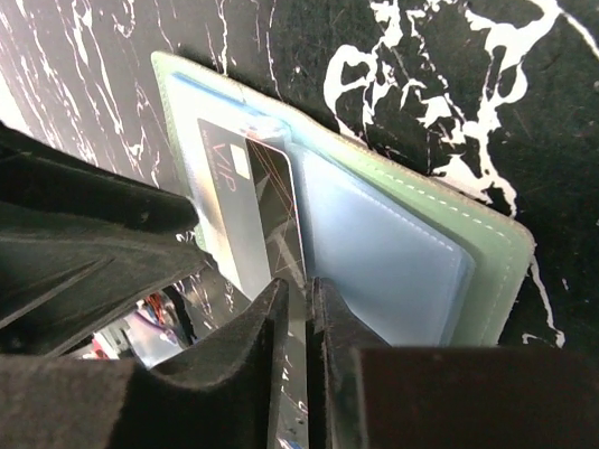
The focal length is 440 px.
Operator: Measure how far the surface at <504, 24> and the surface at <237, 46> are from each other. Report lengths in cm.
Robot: roughly 8.9 centimetres
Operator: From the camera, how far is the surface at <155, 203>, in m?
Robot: roughly 0.192 metres
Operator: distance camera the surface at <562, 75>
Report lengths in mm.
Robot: roughly 73 millimetres
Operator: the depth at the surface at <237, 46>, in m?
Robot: roughly 0.143 metres
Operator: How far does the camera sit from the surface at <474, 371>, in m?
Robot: roughly 0.033 metres
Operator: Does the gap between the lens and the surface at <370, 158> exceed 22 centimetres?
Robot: no
